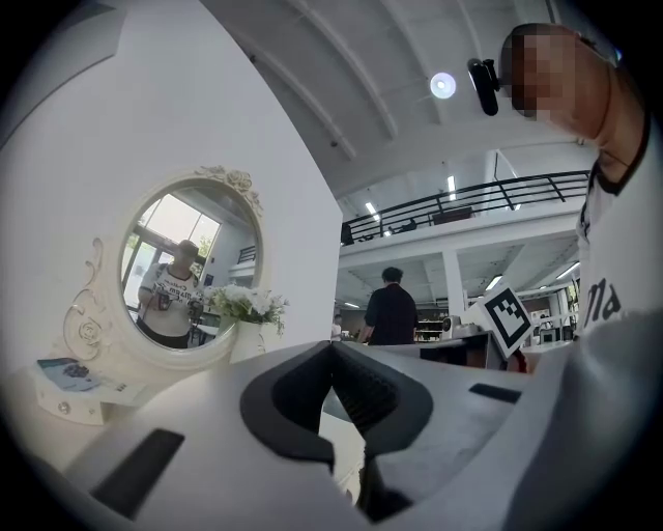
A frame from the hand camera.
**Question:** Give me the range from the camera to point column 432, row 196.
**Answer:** 279.6 centimeters.

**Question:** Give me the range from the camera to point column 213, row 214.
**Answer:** 48.1 centimeters.

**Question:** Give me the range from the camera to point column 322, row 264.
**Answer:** 99.2 centimeters.

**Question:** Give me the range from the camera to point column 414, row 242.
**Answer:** 258.7 centimeters.

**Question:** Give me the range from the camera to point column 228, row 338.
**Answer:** 43.2 centimeters.

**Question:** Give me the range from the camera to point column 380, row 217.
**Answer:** 345.1 centimeters.

